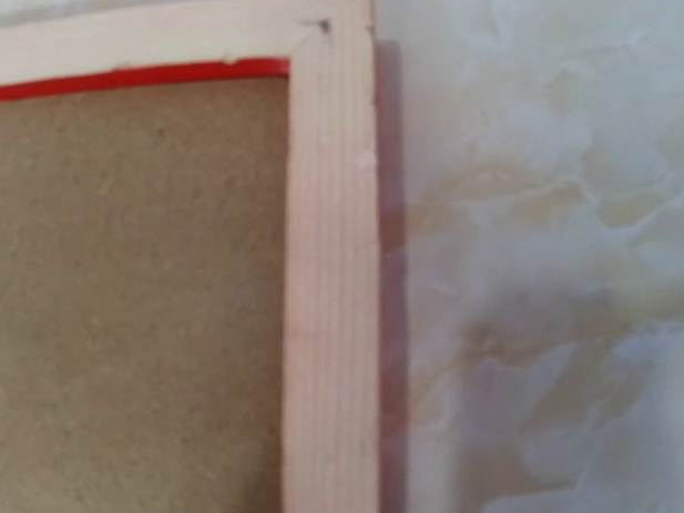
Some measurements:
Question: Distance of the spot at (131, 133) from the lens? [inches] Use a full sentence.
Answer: The scene depth at the spot at (131, 133) is 5 in.

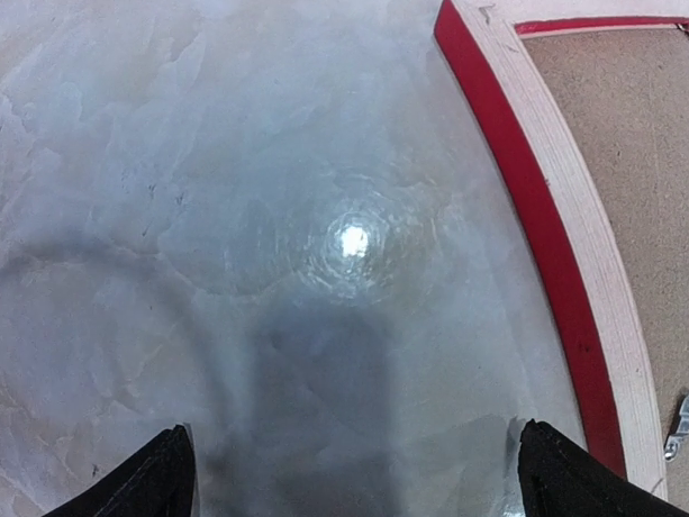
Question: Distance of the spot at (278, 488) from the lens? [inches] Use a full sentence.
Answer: The scene depth at the spot at (278, 488) is 4 in.

